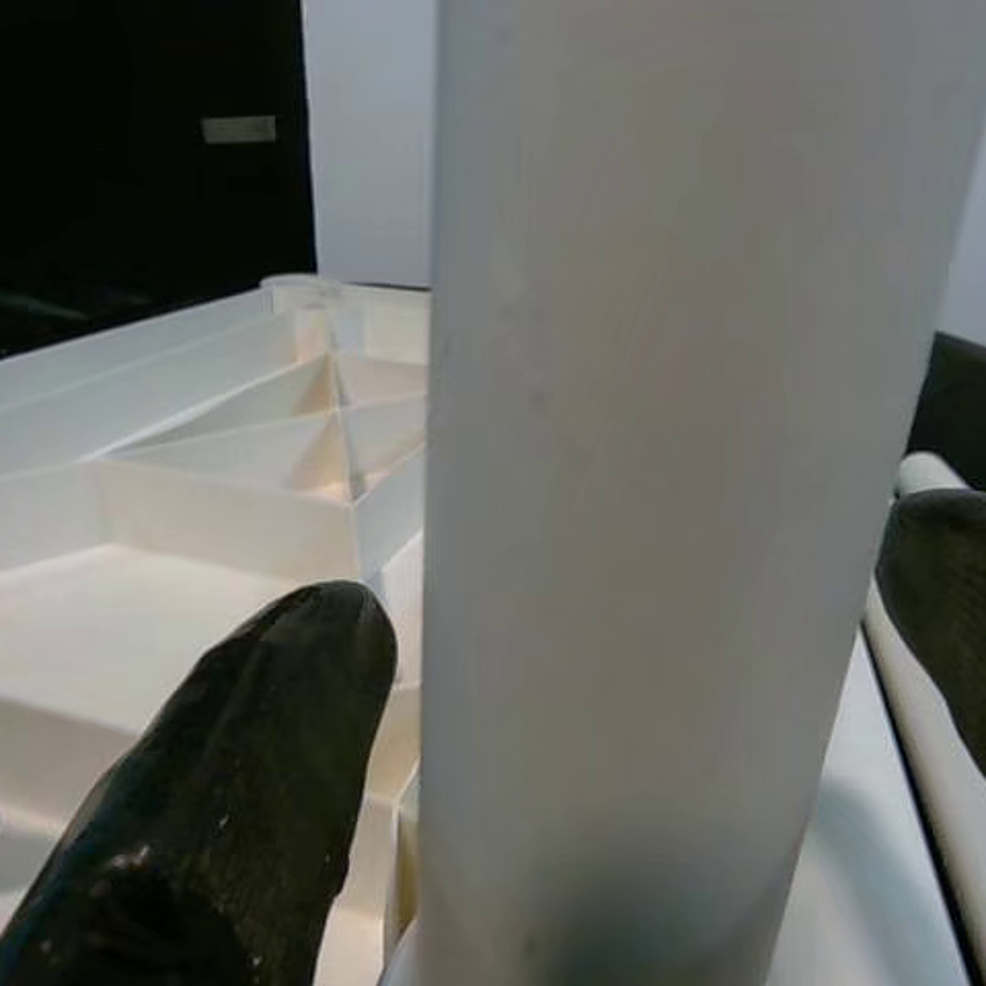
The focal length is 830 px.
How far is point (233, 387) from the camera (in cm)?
40.9
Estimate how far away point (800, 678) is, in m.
0.06
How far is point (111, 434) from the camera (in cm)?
32.7
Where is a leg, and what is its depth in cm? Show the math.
Pixel: (678, 516)
Opposite edges: (425, 485), (889, 497)
Size in the image = √((889 - 425)² + (497 - 485)²) = 464 px
True size ≈ 3.4 cm
Distance = focal length · true size / size in the image = 830 · 3.4 / 464 = 6.1 cm
